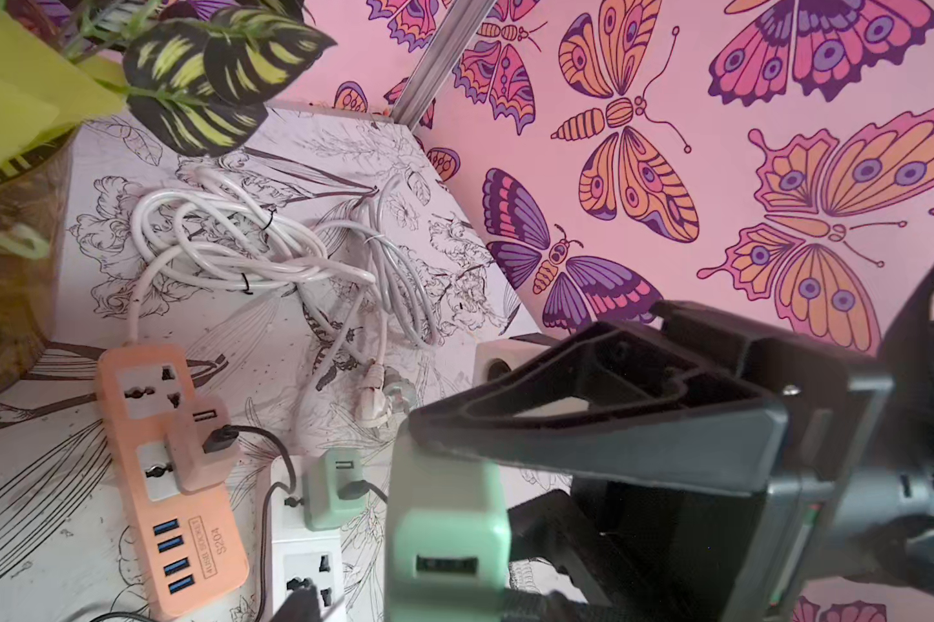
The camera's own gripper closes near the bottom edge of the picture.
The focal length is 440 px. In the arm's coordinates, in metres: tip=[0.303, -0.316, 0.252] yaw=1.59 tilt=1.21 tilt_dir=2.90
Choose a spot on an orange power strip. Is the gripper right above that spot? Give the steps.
Orange power strip: pixel (191, 550)
Spot straight below the gripper: (432, 615)
Error right in the picture ≈ -0.027 m
Error up in the picture ≈ 0.061 m
Picture right, in the arm's axes = (cos(yaw), sin(yaw)) = (cos(1.59), sin(1.59)) = (-0.019, 1.000)
Picture up, in the arm's axes = (-sin(yaw), cos(yaw)) = (-1.000, -0.019)
Move = error right × picture right + error up × picture up = -0.027 × (-0.019, 1.000) + 0.061 × (-1.000, -0.019) = (-0.060, -0.028) m
Target = tip + move = (0.303, -0.316) + (-0.060, -0.028) = (0.243, -0.344) m
Distance to move = √((-0.060)² + (-0.028)²) = 0.066 m
Lined up (within 0.02 m)? 0.066 ≥ 0.02, so no
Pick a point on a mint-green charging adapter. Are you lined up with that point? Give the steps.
Mint-green charging adapter: pixel (449, 533)
Spot straight below the gripper: (432, 615)
Error right in the picture ≈ -0.010 m, ignoring height (the point only appears right of the landing spot because of the viewpoint)
Error up in the picture ≈ 0.010 m
Picture right, in the arm's axes = (cos(yaw), sin(yaw)) = (cos(1.59), sin(1.59)) = (-0.019, 1.000)
Picture up, in the arm's axes = (-sin(yaw), cos(yaw)) = (-1.000, -0.019)
Move = error right × picture right + error up × picture up = -0.010 × (-0.019, 1.000) + 0.010 × (-1.000, -0.019) = (-0.010, -0.010) m
Target = tip + move = (0.303, -0.316) + (-0.010, -0.010) = (0.293, -0.326) m
Distance to move = √((-0.010)² + (-0.010)²) = 0.014 m
Lined up (within 0.02 m)? 0.014 < 0.02, so yes
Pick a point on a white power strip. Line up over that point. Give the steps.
White power strip: pixel (303, 555)
Spot straight below the gripper: (432, 615)
Error right in the picture ≈ 0.040 m, ignoring height (the point only appears left of the landing spot because of the viewpoint)
Error up in the picture ≈ 0.067 m
Picture right, in the arm's axes = (cos(yaw), sin(yaw)) = (cos(1.59), sin(1.59)) = (-0.019, 1.000)
Picture up, in the arm's axes = (-sin(yaw), cos(yaw)) = (-1.000, -0.019)
Move = error right × picture right + error up × picture up = 0.040 × (-0.019, 1.000) + 0.067 × (-1.000, -0.019) = (-0.068, 0.039) m
Target = tip + move = (0.303, -0.316) + (-0.068, 0.039) = (0.235, -0.277) m
Distance to move = √((-0.068)² + 0.039²) = 0.078 m
Lined up to begin with (within 0.02 m)? 0.078 ≥ 0.02, so no
